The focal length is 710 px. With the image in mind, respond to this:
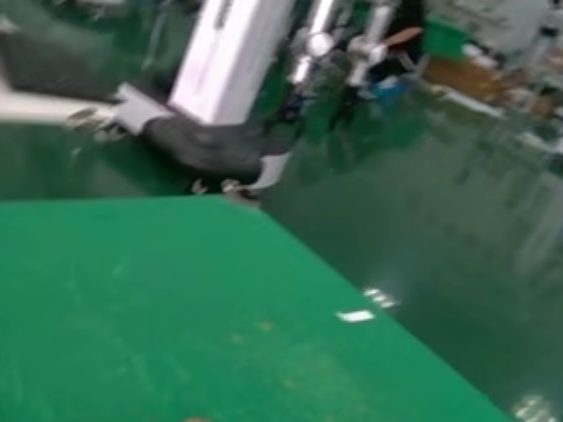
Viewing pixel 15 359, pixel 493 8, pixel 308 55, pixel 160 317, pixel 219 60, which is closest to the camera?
pixel 15 359

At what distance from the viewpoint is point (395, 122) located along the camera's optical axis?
5178mm

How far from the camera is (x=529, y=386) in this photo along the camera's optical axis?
7.572 ft

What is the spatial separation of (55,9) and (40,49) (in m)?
4.182

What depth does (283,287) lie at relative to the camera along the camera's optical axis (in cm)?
92.5

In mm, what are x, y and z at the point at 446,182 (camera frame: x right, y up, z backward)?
(950, 164, -4152)

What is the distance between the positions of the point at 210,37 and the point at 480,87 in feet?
14.610

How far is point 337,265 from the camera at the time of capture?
265.0 centimetres

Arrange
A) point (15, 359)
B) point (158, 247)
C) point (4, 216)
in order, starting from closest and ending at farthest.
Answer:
point (15, 359) < point (4, 216) < point (158, 247)

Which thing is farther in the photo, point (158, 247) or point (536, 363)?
point (536, 363)

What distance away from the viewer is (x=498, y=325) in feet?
8.663

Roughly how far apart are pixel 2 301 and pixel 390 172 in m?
3.402

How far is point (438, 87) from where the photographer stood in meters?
6.793

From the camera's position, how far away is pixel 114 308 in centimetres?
74.6

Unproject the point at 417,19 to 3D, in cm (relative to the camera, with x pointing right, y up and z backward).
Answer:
(109.1, 154.2, -584.8)

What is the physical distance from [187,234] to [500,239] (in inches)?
112.24

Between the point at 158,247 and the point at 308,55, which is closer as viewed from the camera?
the point at 158,247

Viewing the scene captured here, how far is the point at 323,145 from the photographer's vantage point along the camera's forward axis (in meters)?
3.986

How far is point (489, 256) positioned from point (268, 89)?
4.156 feet

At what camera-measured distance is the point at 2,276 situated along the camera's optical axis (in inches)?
28.59

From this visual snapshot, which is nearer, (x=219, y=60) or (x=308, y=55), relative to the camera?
(x=308, y=55)

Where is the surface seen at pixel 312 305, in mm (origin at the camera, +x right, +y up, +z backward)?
(39, -121, -909)

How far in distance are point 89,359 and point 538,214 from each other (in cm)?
387.2
